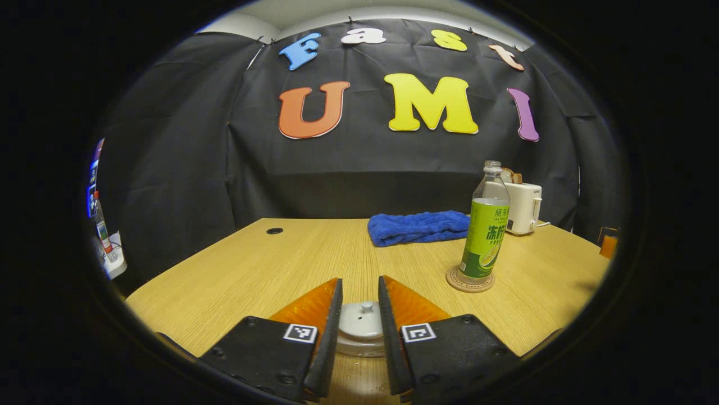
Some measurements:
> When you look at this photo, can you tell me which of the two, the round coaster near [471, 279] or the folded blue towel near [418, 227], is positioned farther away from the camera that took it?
The folded blue towel.
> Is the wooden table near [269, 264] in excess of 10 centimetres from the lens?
Yes.
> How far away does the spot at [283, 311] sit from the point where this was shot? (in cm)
8.1 centimetres.
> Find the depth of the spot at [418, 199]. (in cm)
54.6 centimetres.
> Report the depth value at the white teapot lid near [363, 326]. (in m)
0.085 metres.
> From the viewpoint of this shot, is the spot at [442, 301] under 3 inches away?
No.
